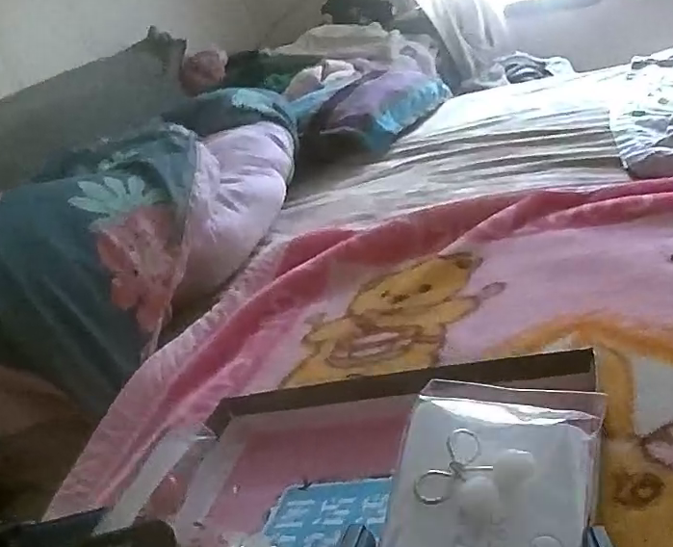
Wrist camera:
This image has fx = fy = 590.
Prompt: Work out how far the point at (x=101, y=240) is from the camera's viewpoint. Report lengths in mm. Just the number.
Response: 627

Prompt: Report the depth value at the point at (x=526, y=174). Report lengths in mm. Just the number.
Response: 831

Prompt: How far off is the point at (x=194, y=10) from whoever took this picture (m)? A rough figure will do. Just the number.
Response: 2.45

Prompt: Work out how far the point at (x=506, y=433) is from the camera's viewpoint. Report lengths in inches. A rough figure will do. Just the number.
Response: 4

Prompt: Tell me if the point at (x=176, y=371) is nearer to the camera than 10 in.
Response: no

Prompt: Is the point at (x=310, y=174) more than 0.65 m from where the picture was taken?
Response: yes

